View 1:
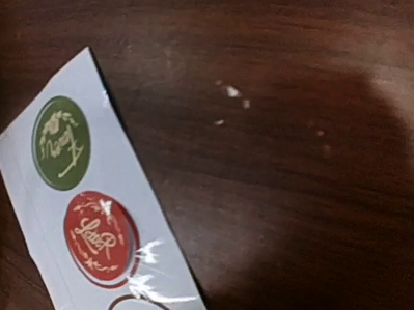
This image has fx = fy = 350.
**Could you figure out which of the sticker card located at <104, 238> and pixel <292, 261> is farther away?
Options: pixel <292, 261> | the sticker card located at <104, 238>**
the sticker card located at <104, 238>

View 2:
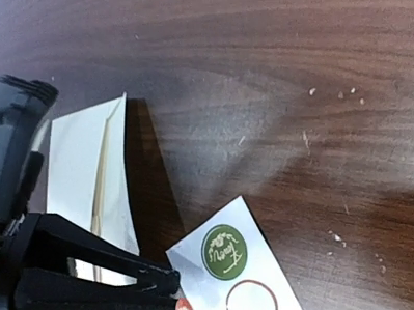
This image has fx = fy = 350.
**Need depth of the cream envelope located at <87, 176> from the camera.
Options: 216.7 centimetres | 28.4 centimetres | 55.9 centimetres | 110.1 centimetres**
28.4 centimetres

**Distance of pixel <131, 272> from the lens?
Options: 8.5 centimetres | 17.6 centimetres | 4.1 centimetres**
17.6 centimetres

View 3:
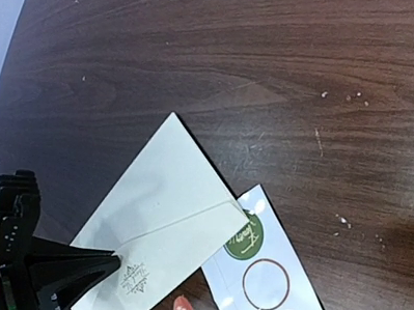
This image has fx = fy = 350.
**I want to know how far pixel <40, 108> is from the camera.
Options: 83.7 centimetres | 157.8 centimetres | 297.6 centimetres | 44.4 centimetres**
44.4 centimetres

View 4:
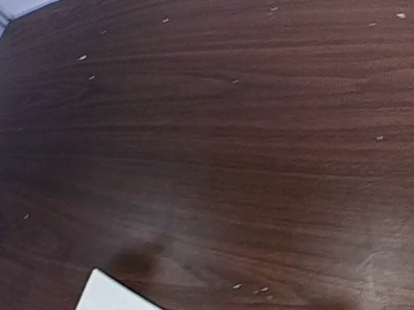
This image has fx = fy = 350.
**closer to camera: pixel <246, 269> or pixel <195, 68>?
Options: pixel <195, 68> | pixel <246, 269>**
pixel <246, 269>

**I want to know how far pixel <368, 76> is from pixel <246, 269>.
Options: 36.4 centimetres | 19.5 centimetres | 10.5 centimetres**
19.5 centimetres

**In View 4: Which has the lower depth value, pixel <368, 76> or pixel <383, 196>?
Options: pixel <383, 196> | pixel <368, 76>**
pixel <383, 196>

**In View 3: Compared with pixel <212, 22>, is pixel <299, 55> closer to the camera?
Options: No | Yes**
Yes

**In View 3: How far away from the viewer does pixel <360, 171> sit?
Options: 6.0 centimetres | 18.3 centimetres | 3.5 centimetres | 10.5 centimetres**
18.3 centimetres

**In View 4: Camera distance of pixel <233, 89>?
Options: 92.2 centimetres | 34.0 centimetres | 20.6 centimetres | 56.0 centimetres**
34.0 centimetres

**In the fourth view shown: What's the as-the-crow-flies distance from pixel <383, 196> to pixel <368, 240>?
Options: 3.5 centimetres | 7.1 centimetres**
3.5 centimetres

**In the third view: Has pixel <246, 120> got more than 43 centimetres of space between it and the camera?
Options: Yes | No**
No

